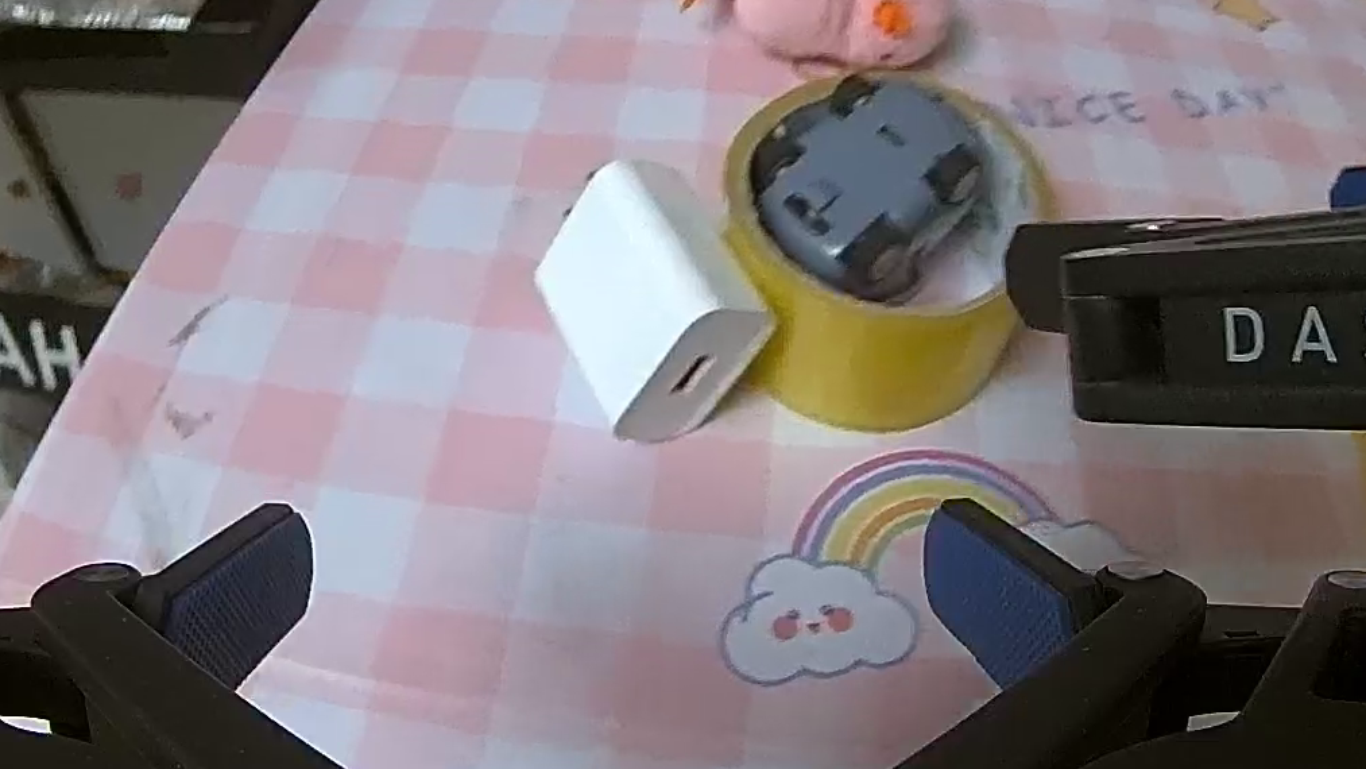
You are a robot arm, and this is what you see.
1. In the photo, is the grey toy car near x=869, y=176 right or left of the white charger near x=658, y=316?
right
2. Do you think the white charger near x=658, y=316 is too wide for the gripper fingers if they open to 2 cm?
yes
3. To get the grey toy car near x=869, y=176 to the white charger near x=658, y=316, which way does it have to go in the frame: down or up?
down
